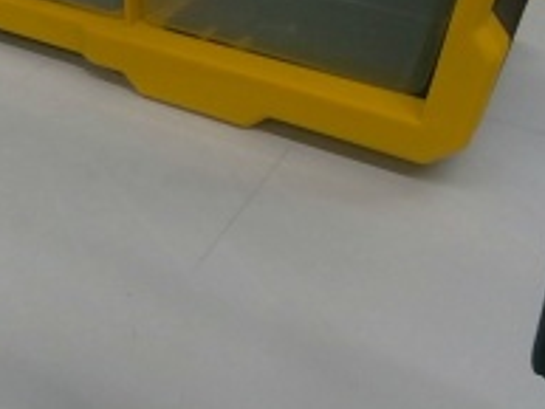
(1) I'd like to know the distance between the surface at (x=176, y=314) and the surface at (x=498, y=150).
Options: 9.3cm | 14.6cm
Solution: 14.6cm
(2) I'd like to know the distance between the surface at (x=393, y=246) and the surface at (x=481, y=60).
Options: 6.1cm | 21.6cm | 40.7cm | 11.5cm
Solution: 6.1cm
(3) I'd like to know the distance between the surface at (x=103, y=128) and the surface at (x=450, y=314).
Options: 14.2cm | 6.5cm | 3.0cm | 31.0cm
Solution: 14.2cm
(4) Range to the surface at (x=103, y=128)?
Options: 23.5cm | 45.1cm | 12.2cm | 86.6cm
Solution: 23.5cm
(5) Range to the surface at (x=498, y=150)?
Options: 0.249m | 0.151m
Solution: 0.249m
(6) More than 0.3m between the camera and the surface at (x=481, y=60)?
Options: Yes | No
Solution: No
